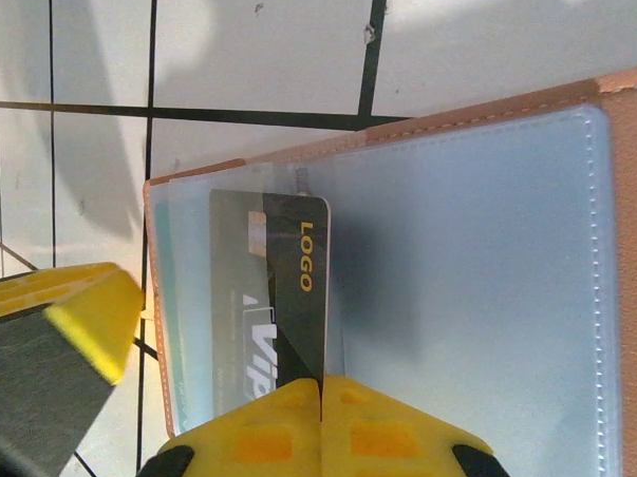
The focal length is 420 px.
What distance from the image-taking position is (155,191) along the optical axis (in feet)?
0.520

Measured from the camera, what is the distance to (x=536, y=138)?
0.081 m

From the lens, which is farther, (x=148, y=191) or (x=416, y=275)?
(x=148, y=191)

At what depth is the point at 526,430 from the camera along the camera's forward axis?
0.280 ft

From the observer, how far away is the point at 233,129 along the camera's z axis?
0.134 m

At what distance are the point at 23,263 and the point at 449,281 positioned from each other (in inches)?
11.47

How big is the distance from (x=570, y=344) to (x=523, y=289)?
1.3cm

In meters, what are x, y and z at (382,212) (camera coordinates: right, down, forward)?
(0.016, -0.006, 0.102)

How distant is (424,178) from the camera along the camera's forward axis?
9.5cm

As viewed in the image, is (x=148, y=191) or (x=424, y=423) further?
(x=148, y=191)

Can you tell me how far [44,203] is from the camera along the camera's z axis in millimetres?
241

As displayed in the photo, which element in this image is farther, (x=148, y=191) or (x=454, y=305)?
(x=148, y=191)

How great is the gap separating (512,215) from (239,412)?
6.5 centimetres

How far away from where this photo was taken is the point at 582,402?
7.9 cm

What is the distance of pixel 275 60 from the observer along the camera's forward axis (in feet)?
0.396

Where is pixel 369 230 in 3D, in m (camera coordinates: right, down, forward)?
(0.013, -0.002, 0.104)

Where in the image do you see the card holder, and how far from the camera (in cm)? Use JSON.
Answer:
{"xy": [626, 254], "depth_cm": 7.2}

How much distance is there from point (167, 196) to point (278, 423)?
10.6 centimetres
